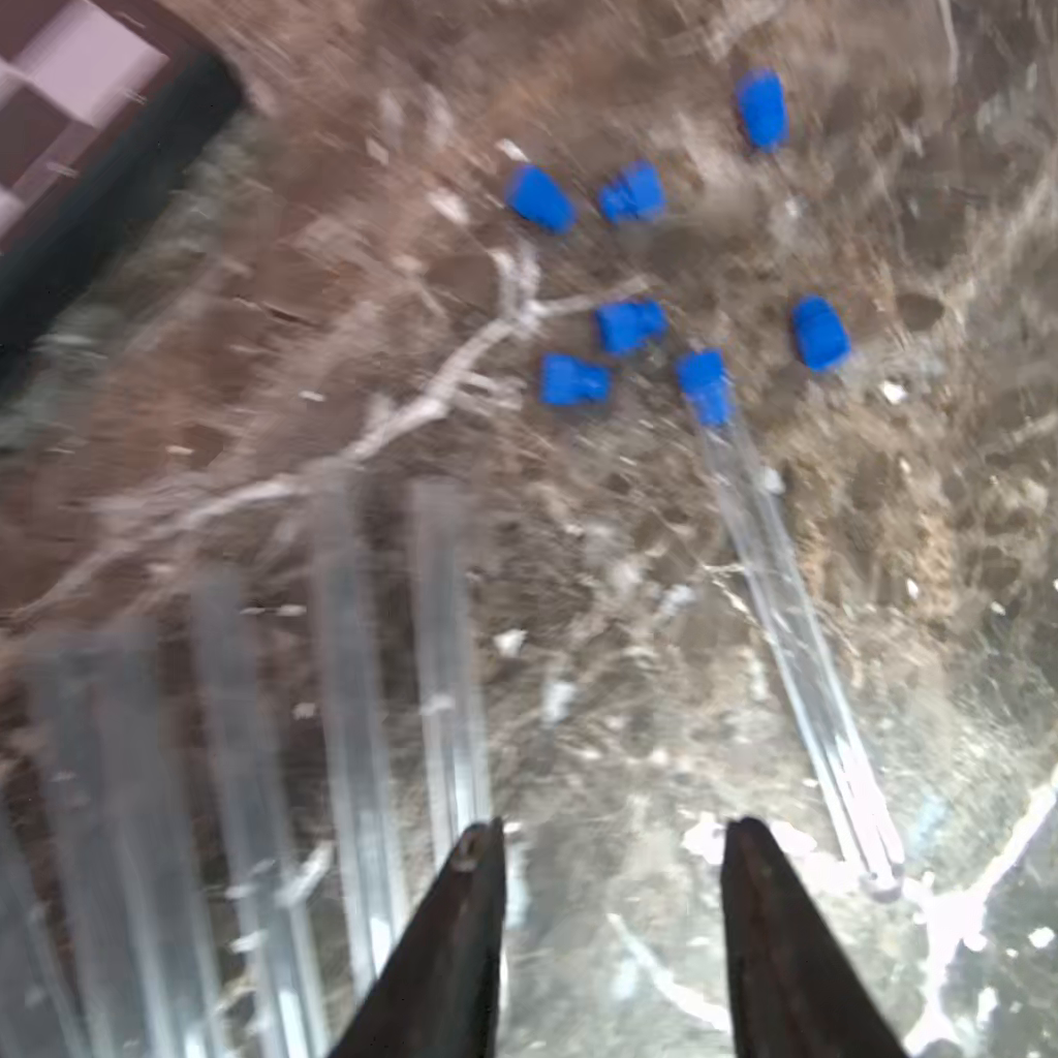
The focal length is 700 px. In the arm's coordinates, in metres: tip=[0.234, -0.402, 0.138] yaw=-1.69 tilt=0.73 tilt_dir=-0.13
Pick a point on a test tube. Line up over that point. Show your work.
Test tube: pixel (292, 1032)
Spot straight below the gripper: (599, 739)
Error right in the image ≈ -0.087 m
Error up in the image ≈ -0.073 m
Image right, in the arm's axes = (cos(yaw), sin(yaw)) = (cos(-1.69), sin(-1.69)) = (-0.119, -0.993)
Image up, in the arm's axes = (-sin(yaw), cos(yaw)) = (0.993, -0.119)
Move = error right × image right + error up × image up = -0.087 × (-0.119, -0.993) + (-0.073) × (0.993, -0.119) = (-0.062, 0.095) m
Target = tip + move = (0.234, -0.402) + (-0.062, 0.095) = (0.172, -0.307) m
Distance to move = √((-0.062)² + 0.095²) = 0.113 m
Already lined up (within 0.02 m)? 0.113 ≥ 0.02, so no
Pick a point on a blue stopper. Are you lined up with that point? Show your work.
Blue stopper: pixel (540, 201)
Spot straight below the gripper: (599, 739)
Error right in the image ≈ -0.020 m
Error up in the image ≈ 0.168 m
Image right, in the arm's axes = (cos(yaw), sin(yaw)) = (cos(-1.69), sin(-1.69)) = (-0.119, -0.993)
Image up, in the arm's axes = (-sin(yaw), cos(yaw)) = (0.993, -0.119)
Move = error right × image right + error up × image up = -0.020 × (-0.119, -0.993) + 0.168 × (0.993, -0.119) = (0.169, 0.000) m
Target = tip + move = (0.234, -0.402) + (0.169, 0.000) = (0.403, -0.402) m
Distance to move = √(0.169² + 0.000²) = 0.169 m
Lined up (within 0.02 m)? 0.169 ≥ 0.02, so no
